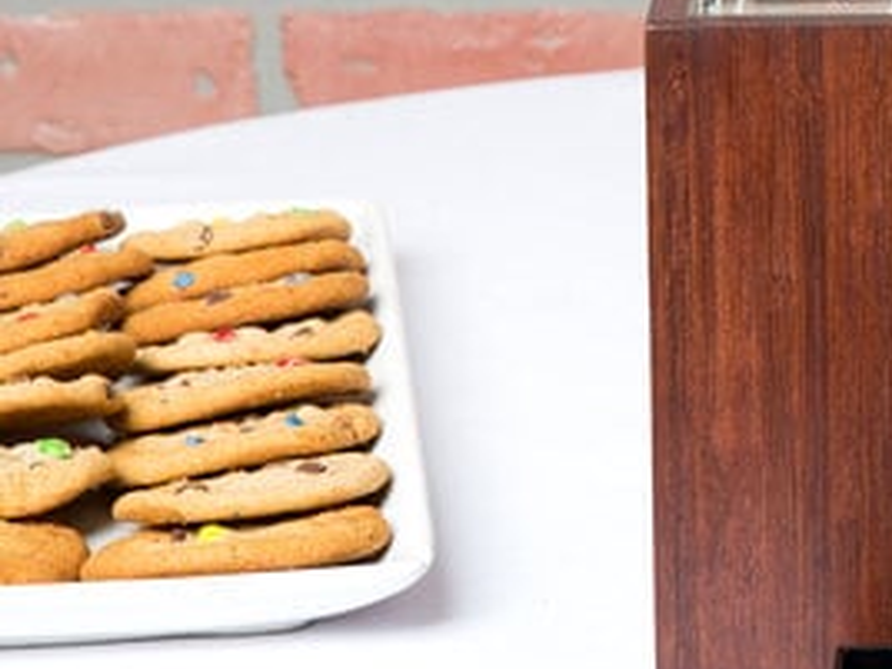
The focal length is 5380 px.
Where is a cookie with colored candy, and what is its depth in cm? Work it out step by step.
Location: (244, 547)
Endpoints: (84, 564), (391, 530)
Span in the image = sqrt((391 - 84)**2 + (564 - 530)**2) = 309 px
True span ~ 9.1 cm
Distance from the camera = focal length * true span / span in the image = 5380 * 9.1 / 309 = 158.4 cm
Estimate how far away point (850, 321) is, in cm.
154.0
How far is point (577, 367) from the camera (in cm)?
181.2
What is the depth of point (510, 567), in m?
1.634
